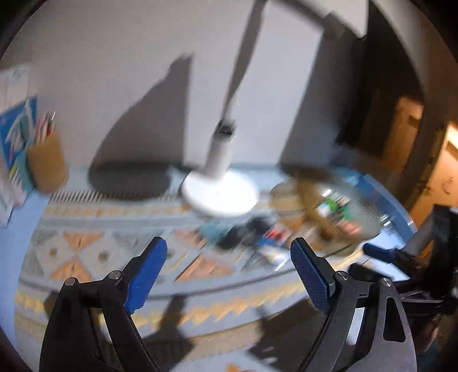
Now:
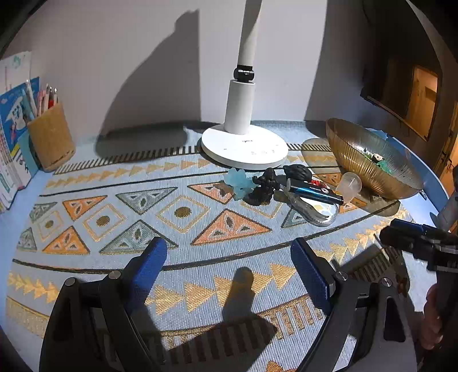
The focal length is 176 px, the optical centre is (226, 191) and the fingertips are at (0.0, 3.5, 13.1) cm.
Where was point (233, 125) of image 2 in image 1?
[211, 173]
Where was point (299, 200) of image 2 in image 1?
[259, 248]
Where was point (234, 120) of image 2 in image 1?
[212, 169]
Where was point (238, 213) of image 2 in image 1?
[209, 258]
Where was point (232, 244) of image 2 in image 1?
[204, 282]
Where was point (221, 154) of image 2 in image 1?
[199, 204]
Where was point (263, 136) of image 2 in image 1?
[236, 186]
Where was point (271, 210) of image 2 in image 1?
[235, 256]
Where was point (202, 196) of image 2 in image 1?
[183, 241]
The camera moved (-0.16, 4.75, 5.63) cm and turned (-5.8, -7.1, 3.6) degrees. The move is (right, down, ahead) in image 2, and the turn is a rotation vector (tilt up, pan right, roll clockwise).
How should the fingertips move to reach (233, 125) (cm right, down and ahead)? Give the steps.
In image 1: (211, 173)
Lens distortion: too large to triangulate
Depth ≈ 30.6 cm
Right of the camera ≈ 1.2 cm
Down from the camera ≈ -12.0 cm
From the fingertips = (right, down, depth) − fingertips = (1.2, -12.0, 30.6) − (0.0, 3.5, 13.1) = (1.2, -15.5, 17.5) cm
If I closed now, would that point be between the fingertips? no
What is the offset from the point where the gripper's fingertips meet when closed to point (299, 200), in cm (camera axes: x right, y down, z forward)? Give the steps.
In image 1: (259, 248)
Lens distortion: too large to triangulate
Depth ≈ 20.5 cm
Right of the camera ≈ 9.0 cm
Down from the camera ≈ 1.1 cm
From the fingertips = (right, down, depth) − fingertips = (9.0, 1.1, 20.5) − (0.0, 3.5, 13.1) = (9.0, -2.4, 7.4) cm
If I closed now, would that point be between the fingertips? no
